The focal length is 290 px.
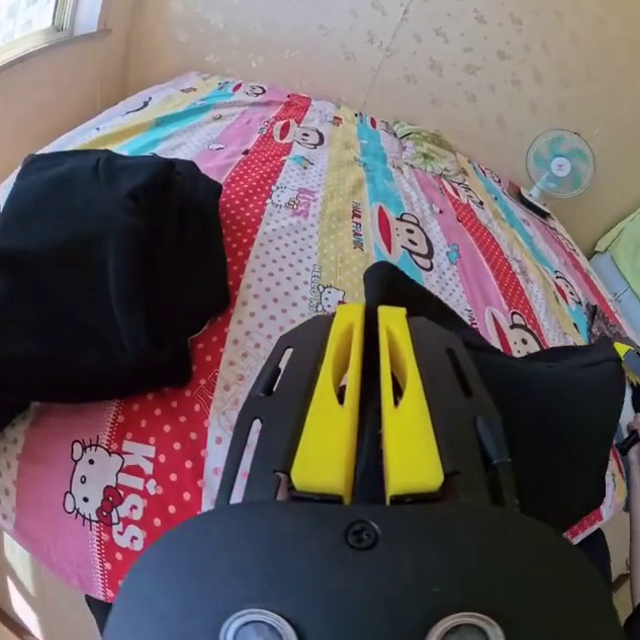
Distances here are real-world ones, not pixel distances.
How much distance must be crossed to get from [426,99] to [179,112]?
116.9cm

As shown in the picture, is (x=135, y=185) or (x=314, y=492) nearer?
(x=314, y=492)

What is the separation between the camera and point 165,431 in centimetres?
27.9

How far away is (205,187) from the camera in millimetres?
434

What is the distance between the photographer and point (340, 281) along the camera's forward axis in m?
0.488

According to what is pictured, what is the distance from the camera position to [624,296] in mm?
1303

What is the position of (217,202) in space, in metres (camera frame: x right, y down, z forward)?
(-0.172, -0.187, 0.436)

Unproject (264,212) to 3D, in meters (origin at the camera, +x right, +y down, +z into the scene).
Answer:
(-0.115, -0.209, 0.545)

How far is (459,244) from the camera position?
2.278 ft

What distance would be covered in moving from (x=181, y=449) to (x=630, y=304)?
2.560 metres

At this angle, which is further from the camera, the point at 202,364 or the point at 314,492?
the point at 202,364

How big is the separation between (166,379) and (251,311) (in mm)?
151

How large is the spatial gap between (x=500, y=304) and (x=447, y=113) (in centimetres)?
123.8

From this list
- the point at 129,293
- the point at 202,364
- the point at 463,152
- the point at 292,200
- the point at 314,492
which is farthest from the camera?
the point at 463,152

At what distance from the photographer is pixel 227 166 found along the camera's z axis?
24.70 inches

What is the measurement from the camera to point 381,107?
1.227 metres

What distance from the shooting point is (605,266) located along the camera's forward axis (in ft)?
4.863

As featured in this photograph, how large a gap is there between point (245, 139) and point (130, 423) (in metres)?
0.797

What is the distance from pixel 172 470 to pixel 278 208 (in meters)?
0.492

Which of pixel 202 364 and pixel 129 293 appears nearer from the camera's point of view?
pixel 129 293

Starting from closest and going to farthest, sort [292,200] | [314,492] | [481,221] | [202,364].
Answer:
[314,492] < [202,364] < [292,200] < [481,221]

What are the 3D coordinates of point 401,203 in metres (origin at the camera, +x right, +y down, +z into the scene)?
(0.221, -0.328, 0.739)

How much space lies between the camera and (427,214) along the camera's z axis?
2.473 ft
